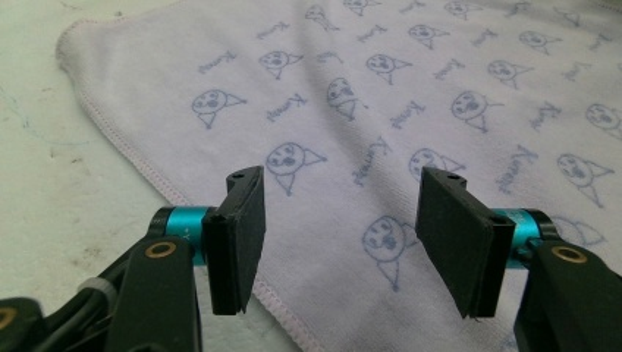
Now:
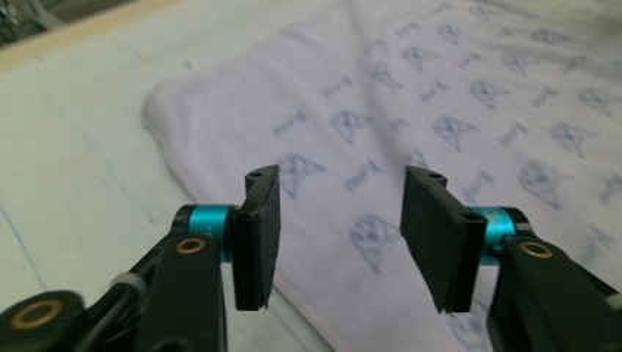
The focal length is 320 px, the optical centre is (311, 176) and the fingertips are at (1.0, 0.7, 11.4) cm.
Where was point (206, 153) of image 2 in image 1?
[122, 89]
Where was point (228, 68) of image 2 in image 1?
[159, 14]
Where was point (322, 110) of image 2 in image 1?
[252, 50]
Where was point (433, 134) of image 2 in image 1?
[366, 69]
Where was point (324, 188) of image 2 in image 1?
[244, 118]
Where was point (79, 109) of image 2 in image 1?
out of view
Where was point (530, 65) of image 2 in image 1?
[473, 11]
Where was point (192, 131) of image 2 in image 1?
[111, 69]
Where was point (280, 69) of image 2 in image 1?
[215, 15]
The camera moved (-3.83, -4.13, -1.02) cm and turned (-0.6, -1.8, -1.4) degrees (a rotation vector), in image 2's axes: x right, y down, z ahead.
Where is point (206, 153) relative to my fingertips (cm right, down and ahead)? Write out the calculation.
Match in image 1: (122, 89)
Lens distortion: small
Without the rotation = (122, 89) rotated by (0.6, 1.8, 1.4) degrees = (137, 83)
Disparity in y = 83 - 153 = -70 px
Pixels from centre = 83 - 176 = -93 px
Depth = (focal length * move down - pixels from centre * move ahead) / disparity = (320 * (-4.13) - (-93) * (-1.02)) / (-70) = (-1321.6 - 94.86) / (-70) = -1416.46 / (-70) = 20.2 cm
Right of the camera = (x - centre x) * depth / focal length = (206 - 311) * 20.2 / 320 = -6.6 cm
Down from the camera = (y - centre y) * depth / focal length = (153 - 176) * 20.2 / 320 = -1.5 cm
Offset = (right, down, depth) - fingertips = (-6.6, -1.5, 20.2) - (1.0, 0.7, 11.4) = (-7.6, -2.2, 8.8) cm
Between the fingers? no
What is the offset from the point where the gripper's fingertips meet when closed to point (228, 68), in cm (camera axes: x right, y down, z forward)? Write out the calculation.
Match in image 1: (159, 14)
Lens distortion: small
Without the rotation = (159, 14) rotated by (0.6, 1.8, 1.4) degrees = (174, 9)
Disparity in y = 9 - 68 = -59 px
Pixels from centre = 9 - 176 = -167 px
Depth = (focal length * move down - pixels from centre * move ahead) / disparity = (320 * (-4.13) - (-167) * (-1.02)) / (-59) = (-1321.6 - 170.34) / (-59) = -1491.94 / (-59) = 25.3 cm
Right of the camera = (x - centre x) * depth / focal length = (228 - 311) * 25.3 / 320 = -6.6 cm
Down from the camera = (y - centre y) * depth / focal length = (68 - 176) * 25.3 / 320 = -8.5 cm
Offset = (right, down, depth) - fingertips = (-6.6, -8.5, 25.3) - (1.0, 0.7, 11.4) = (-7.6, -9.2, 13.9) cm
Between the fingers? no
